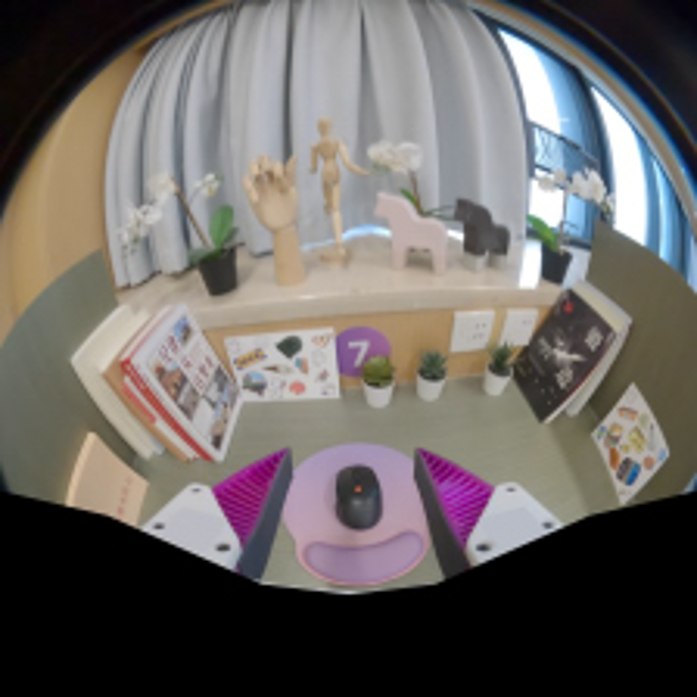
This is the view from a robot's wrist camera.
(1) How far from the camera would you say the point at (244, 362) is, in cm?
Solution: 50.7
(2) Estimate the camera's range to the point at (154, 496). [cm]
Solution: 34.5
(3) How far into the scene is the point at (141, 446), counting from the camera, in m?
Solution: 0.399
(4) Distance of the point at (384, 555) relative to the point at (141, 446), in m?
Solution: 0.488
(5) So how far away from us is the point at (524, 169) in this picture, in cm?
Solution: 59.1
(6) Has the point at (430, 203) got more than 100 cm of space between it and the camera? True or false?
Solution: False
